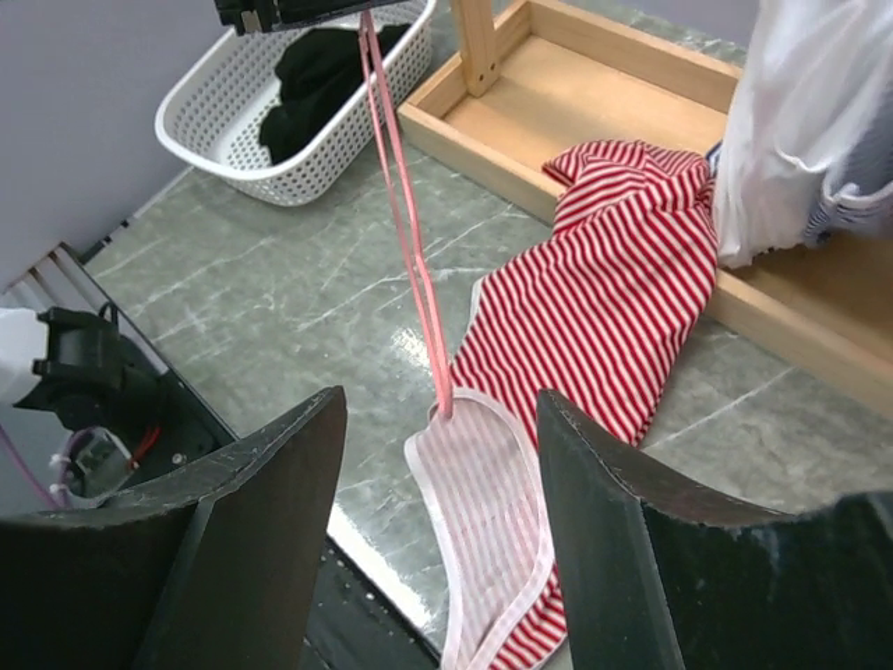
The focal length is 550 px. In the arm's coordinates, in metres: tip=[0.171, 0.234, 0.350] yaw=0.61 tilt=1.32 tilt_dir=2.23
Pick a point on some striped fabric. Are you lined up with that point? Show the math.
Striped fabric: pixel (588, 317)
Going straight down, the gripper lands at: (533, 528)
Offset right in the image ~ 0.060 m
Offset up in the image ~ 0.174 m
Image right, in the arm's axes = (cos(yaw), sin(yaw)) = (cos(0.61), sin(0.61)) = (0.820, 0.573)
Image up, in the arm's axes = (-sin(yaw), cos(yaw)) = (-0.573, 0.820)
Move = offset right * image right + offset up * image up = 0.060 * (0.820, 0.573) + 0.174 * (-0.573, 0.820) = (-0.051, 0.177) m
Goal = tip + move = (0.171, 0.234) + (-0.051, 0.177) = (0.120, 0.411) m
Length of the move = sqrt((-0.051)**2 + 0.177**2) = 0.184 m
Lined up (within 0.02 m)? 0.184 >= 0.02, so no
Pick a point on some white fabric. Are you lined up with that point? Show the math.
White fabric: pixel (819, 55)
Going straight down, the gripper lands at: (533, 528)
Offset right in the image ~ 0.175 m
Offset up in the image ~ 0.198 m
Image right, in the arm's axes = (cos(yaw), sin(yaw)) = (cos(0.61), sin(0.61)) = (0.820, 0.573)
Image up, in the arm's axes = (-sin(yaw), cos(yaw)) = (-0.573, 0.820)
Move = offset right * image right + offset up * image up = 0.175 * (0.820, 0.573) + 0.198 * (-0.573, 0.820) = (0.030, 0.263) m
Goal = tip + move = (0.171, 0.234) + (0.030, 0.263) = (0.201, 0.497) m
Length of the move = sqrt(0.030**2 + 0.263**2) = 0.265 m
Lined up (within 0.02 m)? 0.265 >= 0.02, so no
